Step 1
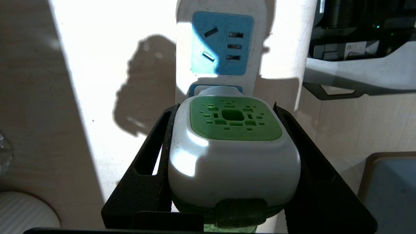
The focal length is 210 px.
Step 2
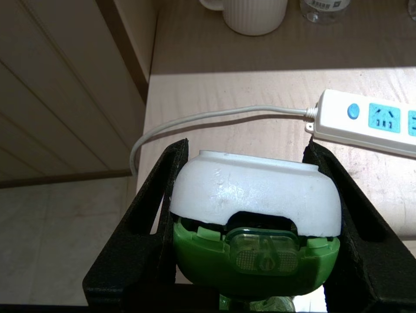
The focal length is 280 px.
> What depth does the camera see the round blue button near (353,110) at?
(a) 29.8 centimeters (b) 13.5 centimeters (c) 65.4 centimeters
(a)
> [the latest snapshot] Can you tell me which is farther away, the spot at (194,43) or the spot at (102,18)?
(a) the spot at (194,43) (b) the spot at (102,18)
(a)
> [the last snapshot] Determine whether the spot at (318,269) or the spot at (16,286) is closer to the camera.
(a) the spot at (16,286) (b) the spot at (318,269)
(b)
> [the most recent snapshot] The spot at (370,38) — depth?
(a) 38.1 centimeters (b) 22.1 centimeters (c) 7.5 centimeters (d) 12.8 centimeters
(a)
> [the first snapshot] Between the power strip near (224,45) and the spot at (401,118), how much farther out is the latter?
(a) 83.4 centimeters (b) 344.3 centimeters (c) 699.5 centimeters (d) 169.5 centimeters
(a)
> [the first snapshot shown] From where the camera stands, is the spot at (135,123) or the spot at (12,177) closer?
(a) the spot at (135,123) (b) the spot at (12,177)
(a)
